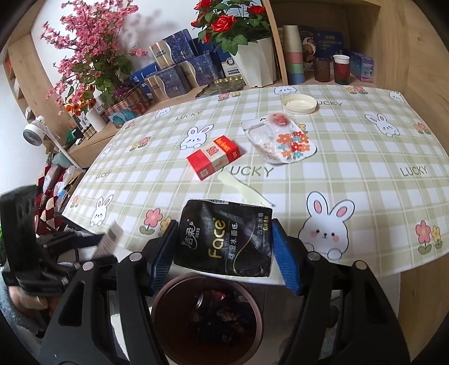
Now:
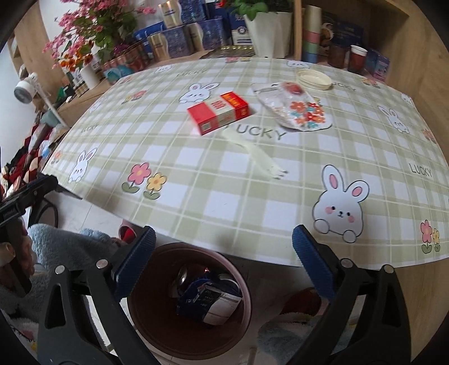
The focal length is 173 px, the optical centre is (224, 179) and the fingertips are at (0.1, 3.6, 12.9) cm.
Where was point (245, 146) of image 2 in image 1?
[237, 187]
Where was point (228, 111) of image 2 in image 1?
[220, 156]
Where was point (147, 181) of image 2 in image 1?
[160, 224]
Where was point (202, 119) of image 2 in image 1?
[200, 167]
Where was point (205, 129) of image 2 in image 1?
[203, 175]
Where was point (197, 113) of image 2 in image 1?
[195, 161]
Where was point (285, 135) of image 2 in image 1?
[273, 170]
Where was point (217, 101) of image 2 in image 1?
[211, 147]
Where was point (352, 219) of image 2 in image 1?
[337, 238]
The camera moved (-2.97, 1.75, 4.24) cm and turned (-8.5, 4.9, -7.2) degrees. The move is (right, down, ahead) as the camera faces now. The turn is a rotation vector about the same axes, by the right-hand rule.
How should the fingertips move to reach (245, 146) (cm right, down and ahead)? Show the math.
Match in image 1: (237, 187)
Lens distortion: small
Corrected for the turn = (237, 187) rotated by (8.5, -4.9, 7.2) degrees = (223, 162)
Shift in x = 223 - 245 = -22 px
Pixels from centre = 223 - 224 = -1 px
Depth = (focal length × move right - pixels from centre × move ahead) / shift = (173 × (-2.97) - (-1) × 4.24) / (-22) = (-513.81 - (-4.24)) / (-22) = -509.57 / (-22) = 23.2 cm
Right of the camera ≈ 2.8 cm
Down from the camera ≈ -4.6 cm
From the fingertips = (right, down, depth) - fingertips = (2.8, -4.6, 23.2) - (0.1, 3.6, 12.9) = (2.7, -8.2, 10.3) cm
If I closed now, would that point be between the fingertips? no
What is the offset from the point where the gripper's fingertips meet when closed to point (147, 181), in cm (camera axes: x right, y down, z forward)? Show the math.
Match in image 1: (160, 224)
Lens distortion: small
Corrected for the turn = (160, 224) rotated by (8.5, -4.9, 7.2) degrees = (141, 189)
Shift in y = 189 - 181 = 8 px, too small to triangulate
Estimated depth ≈ 22.9 cm
Right of the camera ≈ -11.1 cm
Down from the camera ≈ 0.2 cm
From the fingertips = (right, down, depth) - fingertips = (-11.1, 0.2, 22.9) - (0.1, 3.6, 12.9) = (-11.2, -3.4, 10.0) cm
If I closed now, would that point be between the fingertips? no
